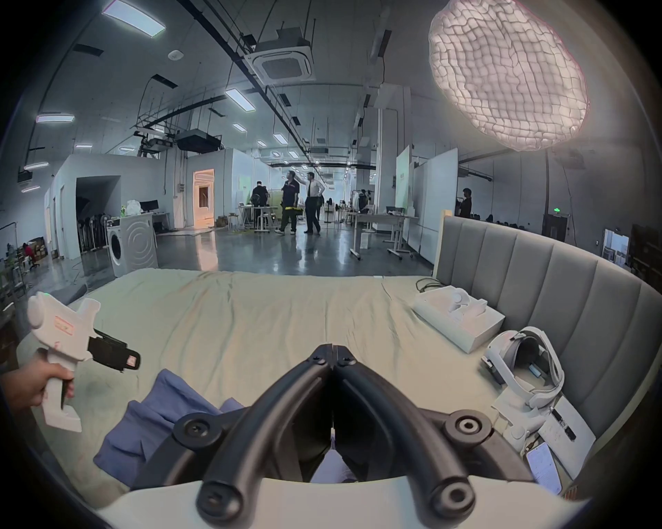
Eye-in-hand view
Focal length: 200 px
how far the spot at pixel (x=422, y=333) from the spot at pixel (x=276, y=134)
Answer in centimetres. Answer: ~781.0 centimetres
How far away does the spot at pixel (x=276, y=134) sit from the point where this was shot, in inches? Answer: ~238.5 inches
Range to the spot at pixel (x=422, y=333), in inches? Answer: ~21.4 inches
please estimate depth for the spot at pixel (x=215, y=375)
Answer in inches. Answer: ~13.9 inches
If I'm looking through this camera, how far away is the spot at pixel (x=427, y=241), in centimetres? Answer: ~309.0 centimetres
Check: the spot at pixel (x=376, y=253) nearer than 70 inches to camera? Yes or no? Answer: no
